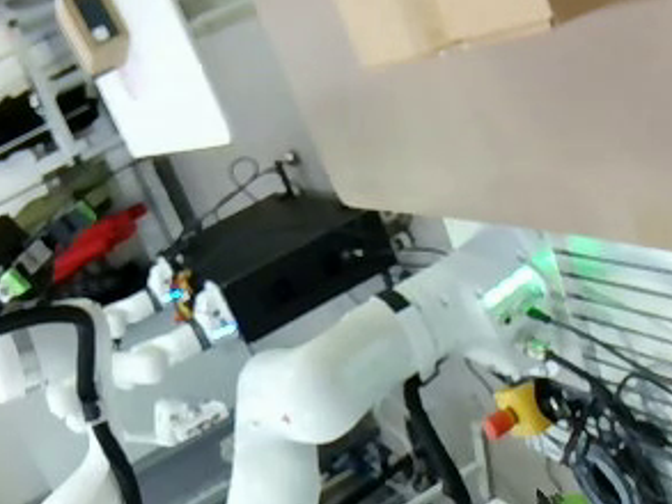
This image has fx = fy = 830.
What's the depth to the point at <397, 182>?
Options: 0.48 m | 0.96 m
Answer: 0.96 m
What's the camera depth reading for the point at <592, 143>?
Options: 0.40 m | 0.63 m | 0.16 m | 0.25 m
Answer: 0.63 m
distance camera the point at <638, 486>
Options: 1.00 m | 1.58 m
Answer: 1.00 m
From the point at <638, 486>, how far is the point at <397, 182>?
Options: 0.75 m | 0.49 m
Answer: 0.49 m
